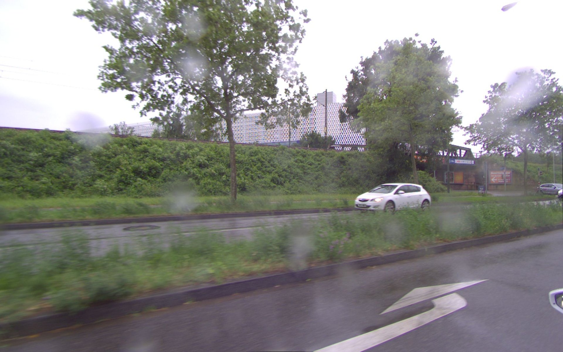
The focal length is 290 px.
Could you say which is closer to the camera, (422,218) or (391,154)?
(422,218)

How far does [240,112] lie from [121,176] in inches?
500

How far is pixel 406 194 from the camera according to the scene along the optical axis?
1426cm

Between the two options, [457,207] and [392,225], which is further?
[457,207]

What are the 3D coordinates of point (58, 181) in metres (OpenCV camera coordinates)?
(-16.18, 0.23, 20.74)

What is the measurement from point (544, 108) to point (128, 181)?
131 feet

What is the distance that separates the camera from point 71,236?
9.80 m

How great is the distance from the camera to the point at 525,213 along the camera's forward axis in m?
9.15

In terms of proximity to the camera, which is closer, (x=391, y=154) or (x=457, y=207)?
(x=457, y=207)

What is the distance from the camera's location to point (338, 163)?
3769cm

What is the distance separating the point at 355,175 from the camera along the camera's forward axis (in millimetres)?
35311

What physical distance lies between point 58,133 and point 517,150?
4839cm

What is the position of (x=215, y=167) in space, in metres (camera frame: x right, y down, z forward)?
(-6.46, -0.94, 27.55)

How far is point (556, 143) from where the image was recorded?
251ft

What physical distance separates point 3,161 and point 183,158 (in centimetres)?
1258

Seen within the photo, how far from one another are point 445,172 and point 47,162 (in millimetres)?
67910

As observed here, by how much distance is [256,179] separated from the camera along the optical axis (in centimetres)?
2828

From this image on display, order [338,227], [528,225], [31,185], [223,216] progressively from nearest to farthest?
[338,227]
[528,225]
[223,216]
[31,185]

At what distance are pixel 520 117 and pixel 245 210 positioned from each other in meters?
28.5

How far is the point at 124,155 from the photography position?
82.9 ft

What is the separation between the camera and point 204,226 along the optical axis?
12089mm

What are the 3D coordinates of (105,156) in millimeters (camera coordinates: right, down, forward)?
(-15193, -1766, 24577)

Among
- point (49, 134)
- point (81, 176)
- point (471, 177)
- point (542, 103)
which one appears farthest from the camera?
point (471, 177)
